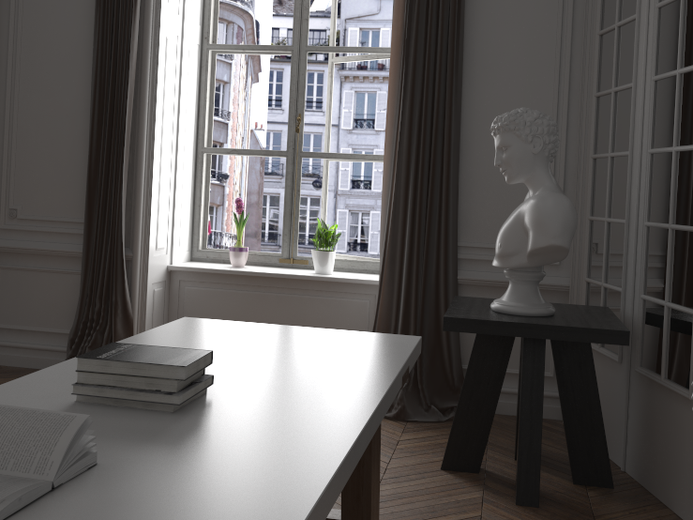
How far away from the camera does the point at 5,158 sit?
541 cm

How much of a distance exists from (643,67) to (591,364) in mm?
1405

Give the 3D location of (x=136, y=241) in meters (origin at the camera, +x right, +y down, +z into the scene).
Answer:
(-1.32, -0.12, 5.23)

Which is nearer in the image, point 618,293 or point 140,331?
point 618,293

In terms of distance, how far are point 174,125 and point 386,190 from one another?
1611 mm

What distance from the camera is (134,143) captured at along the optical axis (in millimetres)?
5240

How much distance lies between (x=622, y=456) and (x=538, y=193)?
1.36m

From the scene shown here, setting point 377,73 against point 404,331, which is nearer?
point 404,331

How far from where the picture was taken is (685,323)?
11.2 feet

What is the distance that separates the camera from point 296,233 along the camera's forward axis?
5764mm

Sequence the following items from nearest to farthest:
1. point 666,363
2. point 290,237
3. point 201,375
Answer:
point 201,375 < point 666,363 < point 290,237

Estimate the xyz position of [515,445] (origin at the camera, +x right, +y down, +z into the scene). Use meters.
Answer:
(0.82, 0.89, 4.08)

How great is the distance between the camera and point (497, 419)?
479 centimetres

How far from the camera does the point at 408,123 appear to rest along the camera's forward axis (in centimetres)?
475

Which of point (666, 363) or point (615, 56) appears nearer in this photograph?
point (666, 363)

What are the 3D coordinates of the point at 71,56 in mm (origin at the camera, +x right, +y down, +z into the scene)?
(-1774, -1310, 5285)

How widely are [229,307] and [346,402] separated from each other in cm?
362

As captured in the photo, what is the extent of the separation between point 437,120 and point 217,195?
4.39m

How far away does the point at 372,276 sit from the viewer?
5.52 meters

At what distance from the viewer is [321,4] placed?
8.48 m

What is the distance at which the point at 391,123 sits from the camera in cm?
481

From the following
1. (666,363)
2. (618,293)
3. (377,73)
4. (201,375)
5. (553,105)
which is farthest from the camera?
(377,73)

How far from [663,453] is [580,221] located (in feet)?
4.69
